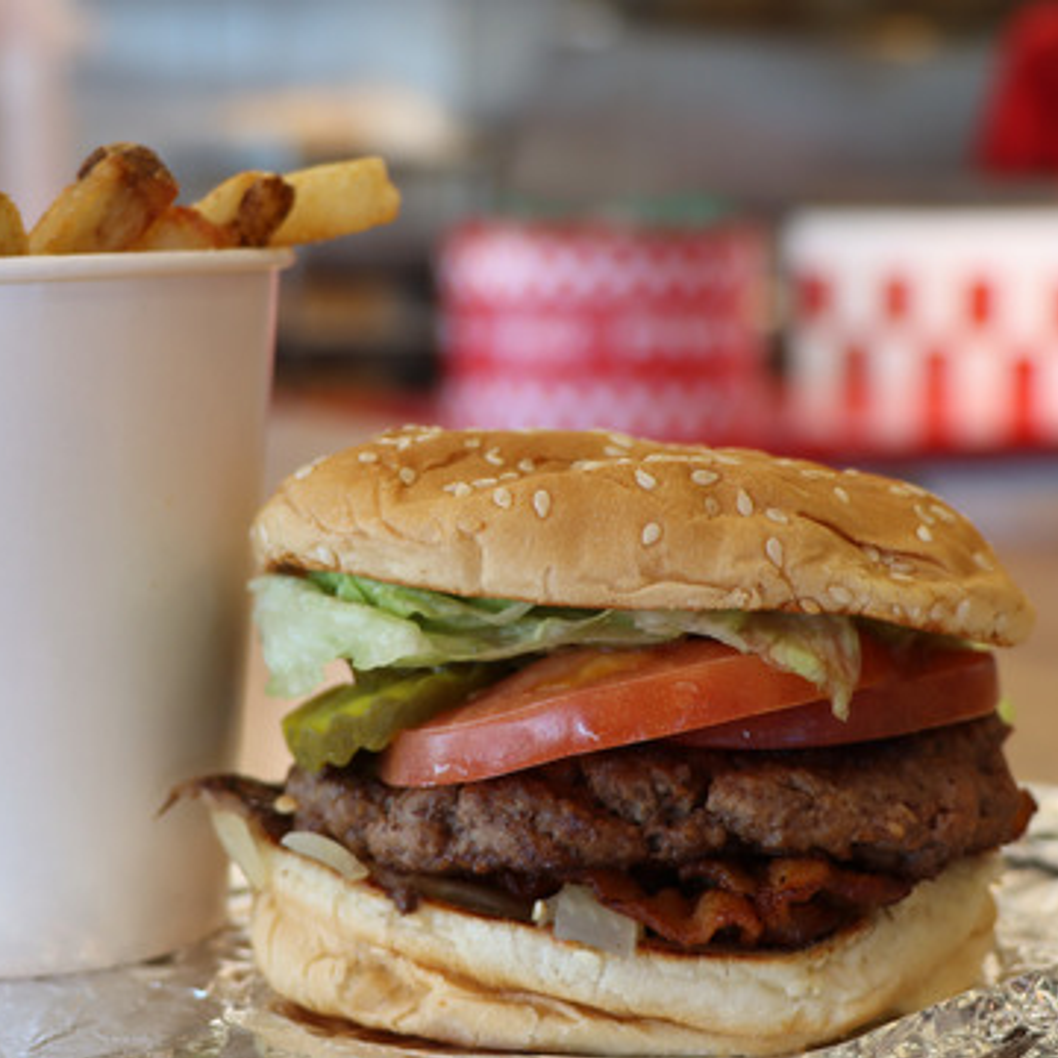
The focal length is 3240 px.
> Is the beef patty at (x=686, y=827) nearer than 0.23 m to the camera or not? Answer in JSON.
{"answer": false}
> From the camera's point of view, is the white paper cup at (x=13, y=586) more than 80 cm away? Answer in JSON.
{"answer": false}
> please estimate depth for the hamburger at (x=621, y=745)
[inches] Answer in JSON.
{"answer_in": 17.3}
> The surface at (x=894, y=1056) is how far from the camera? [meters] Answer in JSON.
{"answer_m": 0.425}
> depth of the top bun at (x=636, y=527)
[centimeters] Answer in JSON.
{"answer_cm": 42.8}
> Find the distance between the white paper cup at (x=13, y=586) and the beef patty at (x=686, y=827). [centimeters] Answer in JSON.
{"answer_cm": 9.8}
